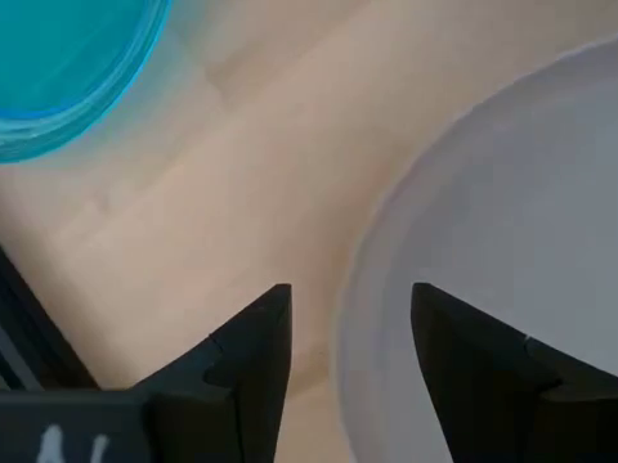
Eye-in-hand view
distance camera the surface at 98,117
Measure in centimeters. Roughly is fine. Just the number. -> 14
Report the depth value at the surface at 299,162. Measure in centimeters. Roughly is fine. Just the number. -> 14
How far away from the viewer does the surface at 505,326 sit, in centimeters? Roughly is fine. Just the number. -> 8
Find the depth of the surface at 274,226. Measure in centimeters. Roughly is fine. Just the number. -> 15
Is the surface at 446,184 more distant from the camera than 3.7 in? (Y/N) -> Y
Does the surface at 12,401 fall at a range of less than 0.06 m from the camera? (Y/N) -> Y
